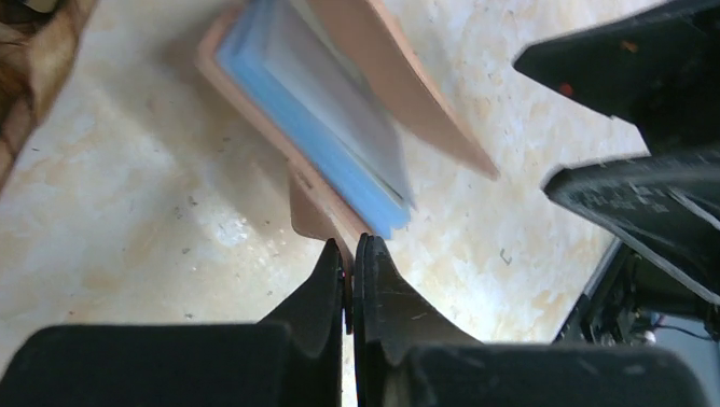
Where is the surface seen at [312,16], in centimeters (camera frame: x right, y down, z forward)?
(-2.0, -7.7, 18.8)

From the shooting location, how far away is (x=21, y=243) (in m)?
0.145

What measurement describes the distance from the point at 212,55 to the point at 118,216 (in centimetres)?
7.0

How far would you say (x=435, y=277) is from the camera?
27.9 centimetres

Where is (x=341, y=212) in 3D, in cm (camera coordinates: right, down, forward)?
(-0.7, 0.3, 16.9)

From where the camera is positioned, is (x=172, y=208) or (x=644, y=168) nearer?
(x=644, y=168)

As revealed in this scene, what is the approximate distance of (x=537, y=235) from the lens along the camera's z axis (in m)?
0.355

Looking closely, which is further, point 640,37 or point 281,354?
point 640,37

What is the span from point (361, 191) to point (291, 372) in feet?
0.455

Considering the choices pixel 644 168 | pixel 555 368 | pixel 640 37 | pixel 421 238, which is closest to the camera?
pixel 555 368

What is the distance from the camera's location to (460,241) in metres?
0.293

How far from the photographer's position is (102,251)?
0.528ft

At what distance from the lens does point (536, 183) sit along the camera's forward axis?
34.8 cm

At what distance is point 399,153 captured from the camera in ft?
0.795

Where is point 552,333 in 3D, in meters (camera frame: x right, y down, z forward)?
(0.156, 0.105, 0.381)

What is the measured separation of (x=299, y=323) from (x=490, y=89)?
26.0 centimetres

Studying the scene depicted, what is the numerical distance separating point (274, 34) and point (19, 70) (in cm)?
9.0

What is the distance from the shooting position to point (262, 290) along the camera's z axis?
20.3 cm

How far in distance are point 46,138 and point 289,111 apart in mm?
79

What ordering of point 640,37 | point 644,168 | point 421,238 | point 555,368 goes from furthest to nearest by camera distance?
point 421,238 → point 640,37 → point 644,168 → point 555,368

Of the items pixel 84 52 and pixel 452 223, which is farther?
pixel 452 223

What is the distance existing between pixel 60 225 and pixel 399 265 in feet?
0.533

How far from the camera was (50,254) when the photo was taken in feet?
0.494
